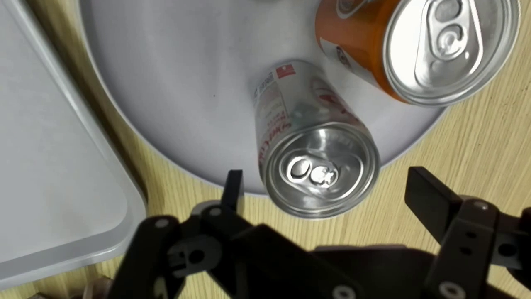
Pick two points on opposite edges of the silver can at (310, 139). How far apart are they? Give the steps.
Actual size ≈ 5.2 cm
Edges: (261, 179), (349, 109)
Apparent size = √((349 − 261)² + (179 − 109)²) = 112 px
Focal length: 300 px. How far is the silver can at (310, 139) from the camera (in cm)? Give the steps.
Distance from the camera = focal length × actual size ÷ apparent size = 300 × 5.2 ÷ 112 = 13.9 cm
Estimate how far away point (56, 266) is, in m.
0.271
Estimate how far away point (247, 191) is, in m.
0.253
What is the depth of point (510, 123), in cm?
25.8
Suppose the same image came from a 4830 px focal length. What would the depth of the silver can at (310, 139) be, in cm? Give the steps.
Distance from the camera = focal length × actual size ÷ apparent size = 4830 × 5.2 ÷ 112 = 224.2 cm
